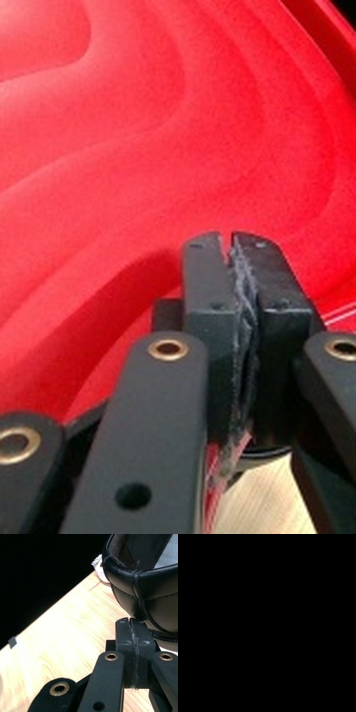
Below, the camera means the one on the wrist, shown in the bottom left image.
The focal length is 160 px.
distance pixel (39, 649) to pixel (108, 602) (mm) = 195
pixel (24, 584) range from camera (mm) = 619
pixel (108, 602) z distance from camera (mm) = 374
Distance (pixel (152, 609), pixel (46, 549)) (mm) = 615
